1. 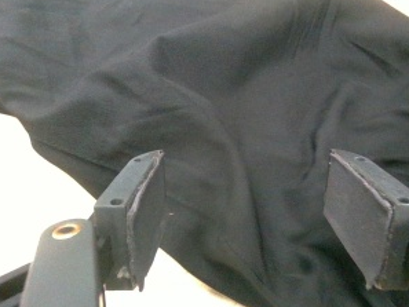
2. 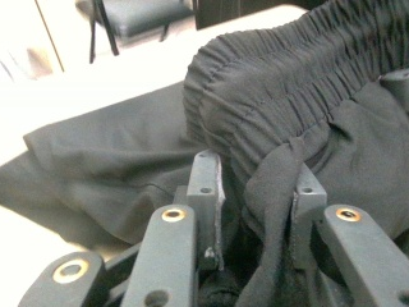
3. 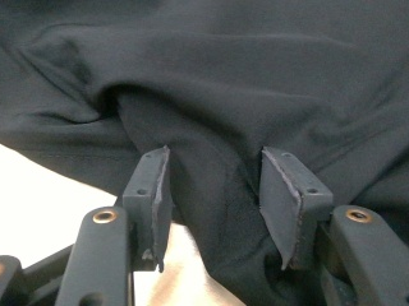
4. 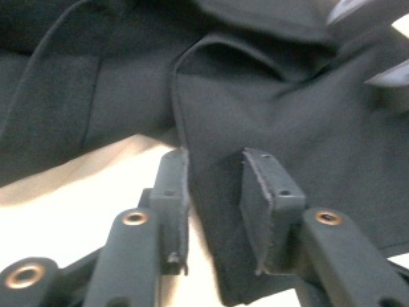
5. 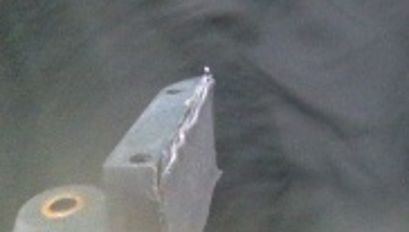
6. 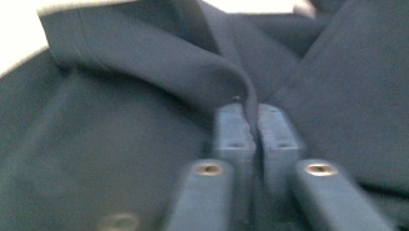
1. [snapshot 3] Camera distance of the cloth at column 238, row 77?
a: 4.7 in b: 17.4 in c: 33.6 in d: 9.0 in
a
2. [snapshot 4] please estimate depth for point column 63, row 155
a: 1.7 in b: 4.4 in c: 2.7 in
b
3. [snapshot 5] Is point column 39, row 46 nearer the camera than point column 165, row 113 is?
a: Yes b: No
b
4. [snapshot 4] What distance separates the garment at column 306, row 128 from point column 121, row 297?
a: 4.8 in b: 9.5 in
a
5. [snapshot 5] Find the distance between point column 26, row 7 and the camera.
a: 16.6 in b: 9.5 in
b
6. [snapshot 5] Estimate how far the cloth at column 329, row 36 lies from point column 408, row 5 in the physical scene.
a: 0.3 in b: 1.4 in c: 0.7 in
b
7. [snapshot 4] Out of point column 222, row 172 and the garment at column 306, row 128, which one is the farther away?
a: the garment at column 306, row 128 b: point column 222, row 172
a
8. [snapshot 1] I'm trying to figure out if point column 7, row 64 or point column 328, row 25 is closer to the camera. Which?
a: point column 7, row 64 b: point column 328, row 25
a
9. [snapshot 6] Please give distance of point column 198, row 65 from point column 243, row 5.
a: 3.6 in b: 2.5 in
b
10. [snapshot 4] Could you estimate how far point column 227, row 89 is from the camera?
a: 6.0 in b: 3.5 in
a
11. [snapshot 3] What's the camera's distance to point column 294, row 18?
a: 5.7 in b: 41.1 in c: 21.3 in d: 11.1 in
a
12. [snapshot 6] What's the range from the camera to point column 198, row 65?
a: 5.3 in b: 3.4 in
a
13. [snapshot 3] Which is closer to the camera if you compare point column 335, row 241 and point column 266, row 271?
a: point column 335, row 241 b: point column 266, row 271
a
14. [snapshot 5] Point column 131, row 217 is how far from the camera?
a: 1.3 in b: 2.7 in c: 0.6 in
b
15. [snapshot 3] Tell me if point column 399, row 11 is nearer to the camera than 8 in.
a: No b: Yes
b
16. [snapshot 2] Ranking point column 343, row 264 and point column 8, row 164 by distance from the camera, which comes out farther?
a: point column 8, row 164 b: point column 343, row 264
a
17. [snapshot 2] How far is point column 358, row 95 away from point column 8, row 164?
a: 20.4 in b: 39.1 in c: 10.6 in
c
